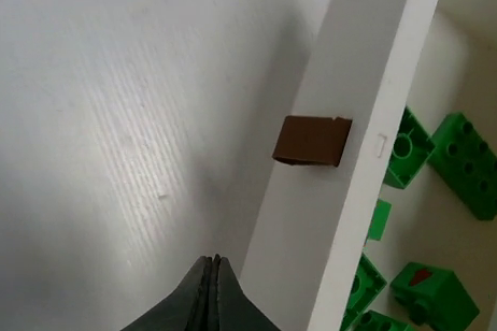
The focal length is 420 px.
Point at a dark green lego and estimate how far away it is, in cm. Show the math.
Location: (413, 145)
Edges: (400, 189), (420, 125)
Apparent size = √((420 − 400)² + (189 − 125)²) = 67 px
Actual size ≈ 3.4 cm
Distance from the camera = focal length × actual size ÷ apparent size = 420 × 3.4 ÷ 67 = 21.3 cm
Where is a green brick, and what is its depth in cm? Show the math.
Location: (463, 159)
Edges: (448, 185), (491, 149)
Apparent size = √((491 − 448)² + (185 − 149)²) = 56 px
Actual size ≈ 3.3 cm
Distance from the camera = focal length × actual size ÷ apparent size = 420 × 3.3 ÷ 56 = 24.8 cm
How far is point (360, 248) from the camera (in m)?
0.160
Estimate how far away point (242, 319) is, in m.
0.089
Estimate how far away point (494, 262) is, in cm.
26.3
